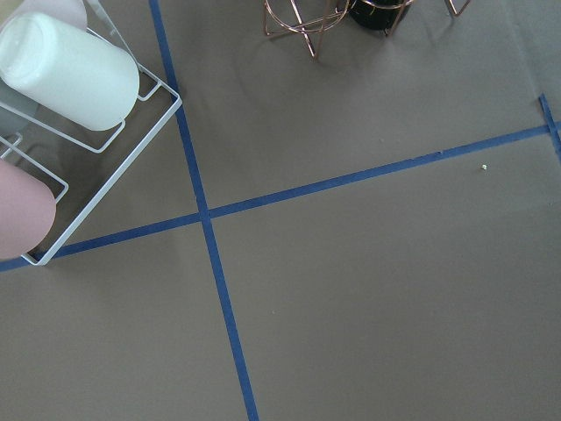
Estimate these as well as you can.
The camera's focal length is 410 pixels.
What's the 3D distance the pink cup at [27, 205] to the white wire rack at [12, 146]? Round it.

~0.07 m

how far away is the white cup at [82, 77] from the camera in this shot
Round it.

~0.31 m

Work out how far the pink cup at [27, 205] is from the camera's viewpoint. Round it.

~0.33 m

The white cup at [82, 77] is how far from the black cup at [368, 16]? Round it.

~0.30 m

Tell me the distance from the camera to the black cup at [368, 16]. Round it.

~0.45 m

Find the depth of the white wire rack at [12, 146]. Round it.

~0.36 m

